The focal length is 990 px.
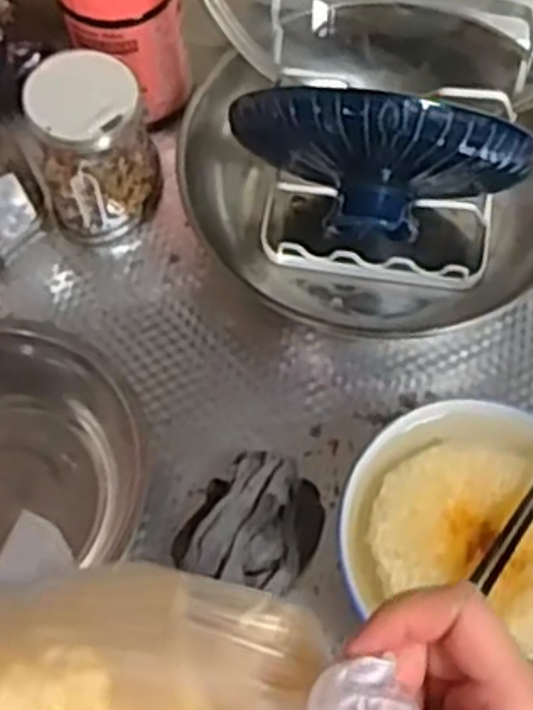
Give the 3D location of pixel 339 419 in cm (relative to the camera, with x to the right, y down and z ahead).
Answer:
(5.6, 4.8, 76.2)

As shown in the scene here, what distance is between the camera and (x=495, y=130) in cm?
62.1

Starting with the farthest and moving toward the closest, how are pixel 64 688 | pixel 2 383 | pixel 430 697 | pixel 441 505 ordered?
pixel 2 383 → pixel 441 505 → pixel 430 697 → pixel 64 688

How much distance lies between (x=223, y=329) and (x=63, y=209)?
0.525 feet

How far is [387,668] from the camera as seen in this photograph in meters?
0.325

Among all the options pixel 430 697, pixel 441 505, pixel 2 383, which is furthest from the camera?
pixel 2 383

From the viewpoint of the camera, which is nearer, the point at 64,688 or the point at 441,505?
the point at 64,688

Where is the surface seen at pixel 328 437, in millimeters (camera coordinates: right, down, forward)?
(47, 61, 755)

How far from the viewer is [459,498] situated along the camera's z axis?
0.653m

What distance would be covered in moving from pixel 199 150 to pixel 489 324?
27.3 cm

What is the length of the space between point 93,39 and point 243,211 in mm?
184

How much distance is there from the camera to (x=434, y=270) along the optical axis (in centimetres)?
78.1

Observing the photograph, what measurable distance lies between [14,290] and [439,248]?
351 mm

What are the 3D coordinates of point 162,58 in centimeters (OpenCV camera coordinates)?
(-8.7, -24.8, 81.5)

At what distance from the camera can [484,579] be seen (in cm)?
61.6

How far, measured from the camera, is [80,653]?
1.032 ft

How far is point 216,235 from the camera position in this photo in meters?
0.814

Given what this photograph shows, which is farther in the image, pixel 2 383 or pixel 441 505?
pixel 2 383

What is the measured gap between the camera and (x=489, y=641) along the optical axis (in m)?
0.330

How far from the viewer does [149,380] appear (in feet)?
2.575

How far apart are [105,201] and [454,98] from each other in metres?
0.305

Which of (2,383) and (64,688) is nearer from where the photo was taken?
(64,688)

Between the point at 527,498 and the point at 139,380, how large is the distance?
0.310m
